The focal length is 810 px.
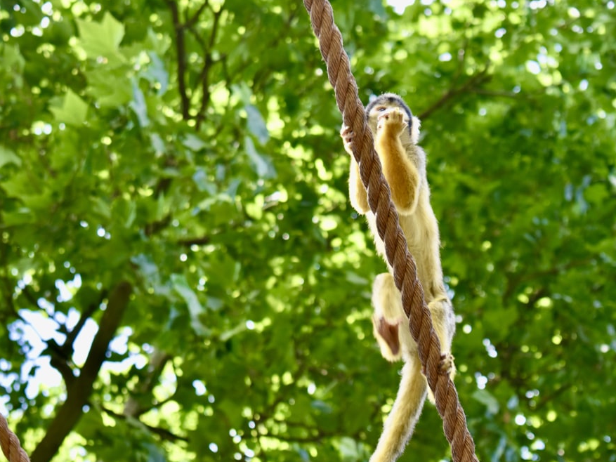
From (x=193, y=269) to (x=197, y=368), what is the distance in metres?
0.84

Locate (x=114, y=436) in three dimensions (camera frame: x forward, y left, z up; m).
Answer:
(5.89, 1.41, -1.49)

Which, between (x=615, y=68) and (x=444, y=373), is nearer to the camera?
(x=444, y=373)

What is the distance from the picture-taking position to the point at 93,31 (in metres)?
4.87

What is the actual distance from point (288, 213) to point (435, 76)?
6.20ft

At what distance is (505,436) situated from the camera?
231 inches

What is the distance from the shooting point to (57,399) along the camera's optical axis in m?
9.87

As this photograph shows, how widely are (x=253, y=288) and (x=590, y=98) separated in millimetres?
3685

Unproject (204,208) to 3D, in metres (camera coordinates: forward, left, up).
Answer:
(5.72, 0.73, 0.16)

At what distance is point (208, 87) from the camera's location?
23.9ft

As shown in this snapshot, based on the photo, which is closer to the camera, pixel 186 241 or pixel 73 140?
pixel 73 140

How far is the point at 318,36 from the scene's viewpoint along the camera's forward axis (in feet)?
9.15

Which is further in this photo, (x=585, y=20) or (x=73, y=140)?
(x=585, y=20)

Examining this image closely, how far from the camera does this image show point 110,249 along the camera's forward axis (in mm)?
5130

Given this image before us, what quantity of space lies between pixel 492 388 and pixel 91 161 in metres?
4.01

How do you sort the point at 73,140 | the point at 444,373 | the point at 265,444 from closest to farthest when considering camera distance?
the point at 444,373
the point at 73,140
the point at 265,444

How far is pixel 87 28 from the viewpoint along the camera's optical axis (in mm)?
4873

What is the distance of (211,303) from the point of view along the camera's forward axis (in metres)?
5.83

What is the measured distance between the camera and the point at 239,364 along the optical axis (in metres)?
6.25

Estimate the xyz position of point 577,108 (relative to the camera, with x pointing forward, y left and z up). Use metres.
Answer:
(7.59, -2.51, 1.14)

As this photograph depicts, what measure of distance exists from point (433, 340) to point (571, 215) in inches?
206

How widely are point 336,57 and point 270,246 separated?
4119 millimetres

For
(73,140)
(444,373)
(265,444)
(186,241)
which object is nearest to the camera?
(444,373)
